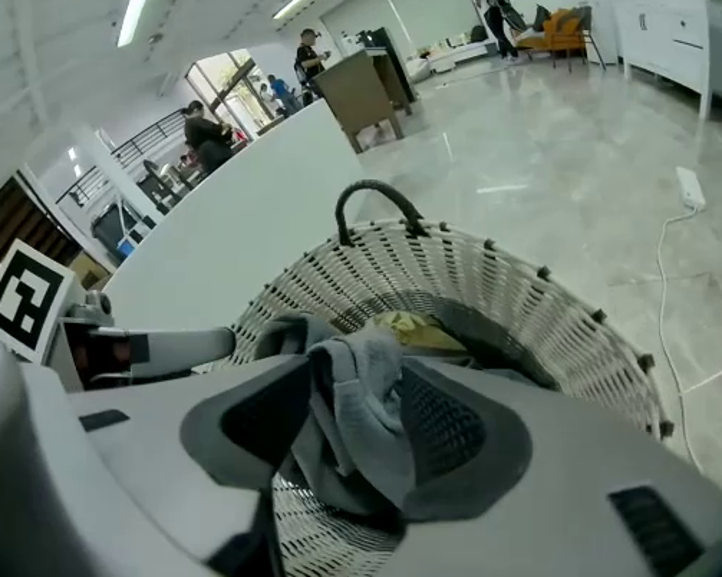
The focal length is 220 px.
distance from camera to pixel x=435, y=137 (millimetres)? Roughly 1262 mm
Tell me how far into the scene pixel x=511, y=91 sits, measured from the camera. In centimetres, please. Roughly 124.2 cm
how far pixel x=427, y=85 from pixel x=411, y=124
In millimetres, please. Roughly 2311 mm
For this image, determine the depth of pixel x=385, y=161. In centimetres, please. Roughly 136.1 cm
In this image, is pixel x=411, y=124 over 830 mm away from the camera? Yes
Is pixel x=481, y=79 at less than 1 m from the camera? No
